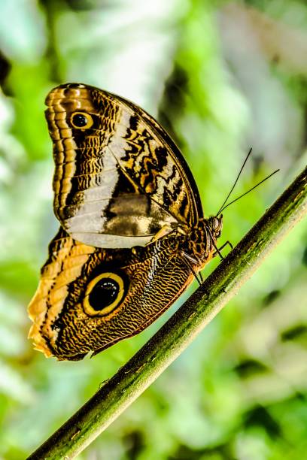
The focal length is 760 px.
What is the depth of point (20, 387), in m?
0.365
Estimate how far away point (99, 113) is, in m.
0.256
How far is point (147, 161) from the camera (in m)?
0.264
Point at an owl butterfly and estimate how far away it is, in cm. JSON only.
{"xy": [114, 225], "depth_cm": 26.3}
